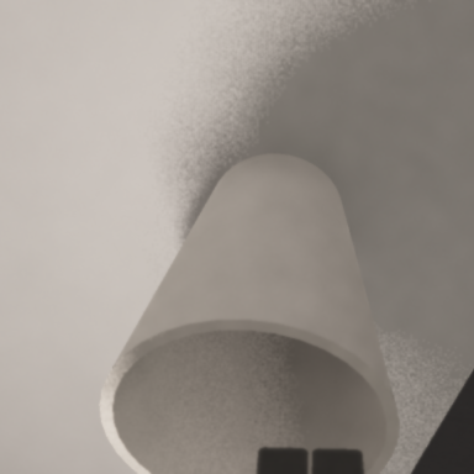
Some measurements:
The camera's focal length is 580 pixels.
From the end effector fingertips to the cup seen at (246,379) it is 9 cm.
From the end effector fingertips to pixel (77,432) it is 24 cm.
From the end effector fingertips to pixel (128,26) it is 15 cm.
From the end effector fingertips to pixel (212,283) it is 5 cm.
